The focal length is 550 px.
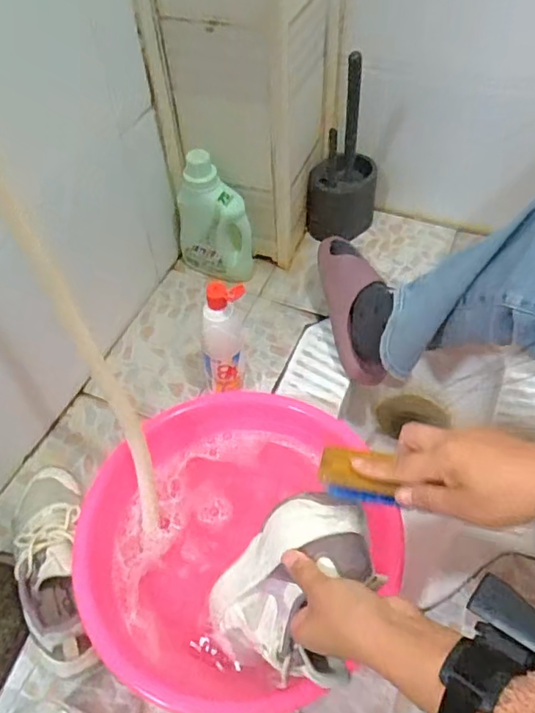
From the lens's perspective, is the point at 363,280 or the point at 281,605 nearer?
the point at 281,605

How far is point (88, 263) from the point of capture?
1006 mm

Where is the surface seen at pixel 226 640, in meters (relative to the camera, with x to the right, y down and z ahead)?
(-0.042, 0.291, 0.562)

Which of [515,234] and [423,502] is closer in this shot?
[423,502]

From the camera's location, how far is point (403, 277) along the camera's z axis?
40.64 inches

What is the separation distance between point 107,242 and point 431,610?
2.577 feet

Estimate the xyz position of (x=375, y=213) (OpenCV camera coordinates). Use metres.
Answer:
(0.222, -0.295, 1.130)

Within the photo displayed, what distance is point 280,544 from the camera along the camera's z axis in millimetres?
485

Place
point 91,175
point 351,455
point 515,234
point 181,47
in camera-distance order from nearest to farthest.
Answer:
point 351,455 < point 515,234 < point 181,47 < point 91,175

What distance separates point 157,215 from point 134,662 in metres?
0.73

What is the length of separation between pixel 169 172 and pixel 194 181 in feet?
0.31

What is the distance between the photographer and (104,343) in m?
1.05

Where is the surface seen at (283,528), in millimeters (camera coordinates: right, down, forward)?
(15, 152, 484)

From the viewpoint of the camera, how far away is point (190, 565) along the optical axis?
653mm

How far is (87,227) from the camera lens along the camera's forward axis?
0.98 m

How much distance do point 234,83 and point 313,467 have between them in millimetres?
586

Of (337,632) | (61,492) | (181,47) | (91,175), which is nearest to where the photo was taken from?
(337,632)

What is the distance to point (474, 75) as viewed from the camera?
115.5 cm

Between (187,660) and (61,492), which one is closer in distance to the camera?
(187,660)

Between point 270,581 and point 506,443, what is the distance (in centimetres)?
23.9

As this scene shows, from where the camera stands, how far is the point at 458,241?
1050 millimetres

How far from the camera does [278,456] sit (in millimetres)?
742

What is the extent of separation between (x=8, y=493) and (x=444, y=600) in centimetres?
59.9
